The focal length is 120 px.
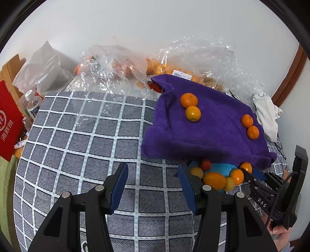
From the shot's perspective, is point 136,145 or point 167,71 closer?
point 136,145

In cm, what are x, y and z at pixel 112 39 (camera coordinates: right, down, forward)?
(-14.1, -33.1, 29.7)

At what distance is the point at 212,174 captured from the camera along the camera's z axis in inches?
6.69

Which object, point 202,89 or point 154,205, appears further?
point 202,89

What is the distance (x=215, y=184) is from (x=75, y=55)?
0.593 m

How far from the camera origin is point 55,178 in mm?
129

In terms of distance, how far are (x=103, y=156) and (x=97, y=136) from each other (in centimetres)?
3.8

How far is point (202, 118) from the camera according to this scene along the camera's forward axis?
26.1cm

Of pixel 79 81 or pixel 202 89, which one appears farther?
pixel 202 89

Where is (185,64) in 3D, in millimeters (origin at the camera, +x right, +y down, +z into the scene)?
(103, -224, 327)

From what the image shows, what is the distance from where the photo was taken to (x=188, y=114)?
23.2 cm

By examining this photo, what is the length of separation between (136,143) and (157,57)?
283 millimetres

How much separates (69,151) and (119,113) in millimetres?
118

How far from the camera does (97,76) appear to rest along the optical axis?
0.731ft

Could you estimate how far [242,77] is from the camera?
1.053ft

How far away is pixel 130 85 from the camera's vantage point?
0.848 ft

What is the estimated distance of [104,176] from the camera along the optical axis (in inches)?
6.15
